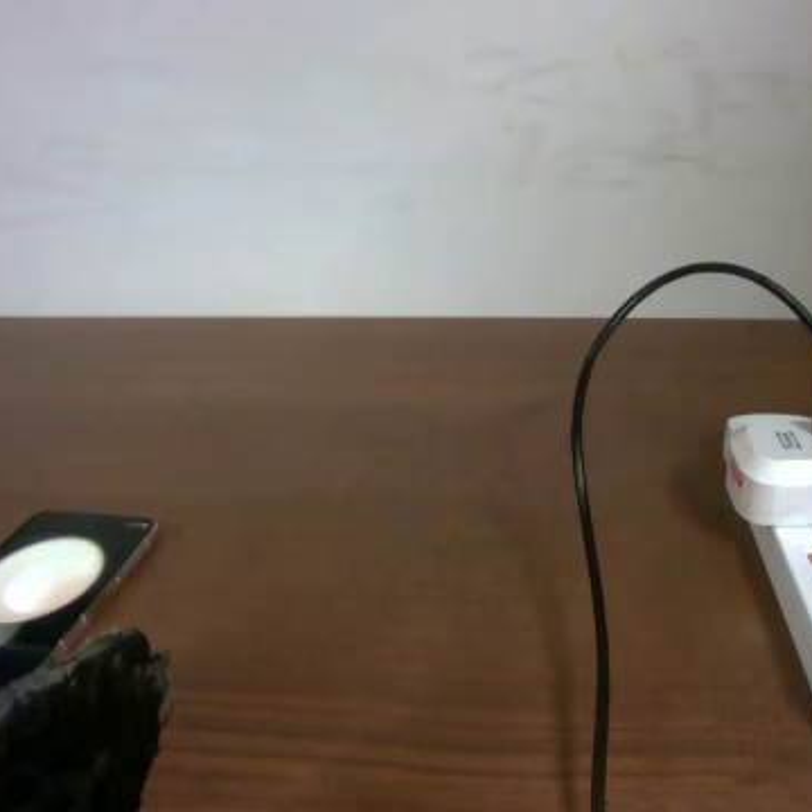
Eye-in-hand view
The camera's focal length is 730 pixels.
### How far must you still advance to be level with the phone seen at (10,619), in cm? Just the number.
17.9

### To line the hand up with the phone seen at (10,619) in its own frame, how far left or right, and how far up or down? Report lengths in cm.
left 22.3, down 14.9

